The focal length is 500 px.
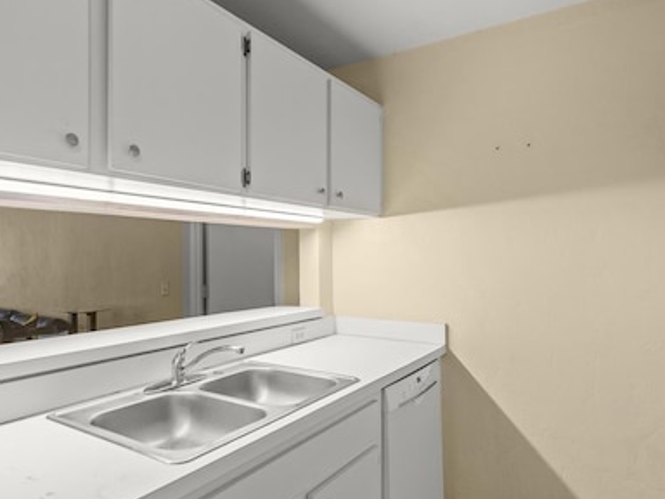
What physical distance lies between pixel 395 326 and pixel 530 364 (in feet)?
2.11

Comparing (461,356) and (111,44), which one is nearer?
(111,44)

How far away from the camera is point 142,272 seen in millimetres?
2765

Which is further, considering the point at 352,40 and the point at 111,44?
the point at 352,40

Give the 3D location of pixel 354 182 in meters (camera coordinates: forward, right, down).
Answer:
(2.37, 0.10, -0.31)

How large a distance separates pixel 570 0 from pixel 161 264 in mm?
2365

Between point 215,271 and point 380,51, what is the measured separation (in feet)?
5.01

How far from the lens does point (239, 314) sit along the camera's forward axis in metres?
2.51

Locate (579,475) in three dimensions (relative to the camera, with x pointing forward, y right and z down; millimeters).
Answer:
(2114, 1029, 949)

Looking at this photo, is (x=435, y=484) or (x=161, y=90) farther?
(x=435, y=484)

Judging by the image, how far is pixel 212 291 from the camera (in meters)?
2.93

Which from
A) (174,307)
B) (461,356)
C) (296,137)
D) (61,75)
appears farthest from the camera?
(174,307)

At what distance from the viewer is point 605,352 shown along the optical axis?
208cm

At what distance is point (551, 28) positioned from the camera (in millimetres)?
2224

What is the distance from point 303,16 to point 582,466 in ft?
7.38

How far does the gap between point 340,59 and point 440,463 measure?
6.84ft

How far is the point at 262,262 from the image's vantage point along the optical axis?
3.08m

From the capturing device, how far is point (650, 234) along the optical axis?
79.2 inches

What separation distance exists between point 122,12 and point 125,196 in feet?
1.81

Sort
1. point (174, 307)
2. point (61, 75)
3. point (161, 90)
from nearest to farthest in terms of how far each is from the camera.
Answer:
1. point (61, 75)
2. point (161, 90)
3. point (174, 307)

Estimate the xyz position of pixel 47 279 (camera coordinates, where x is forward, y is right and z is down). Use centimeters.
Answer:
(225, -132, 14)

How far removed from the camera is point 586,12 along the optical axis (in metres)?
2.16

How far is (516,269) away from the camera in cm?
227
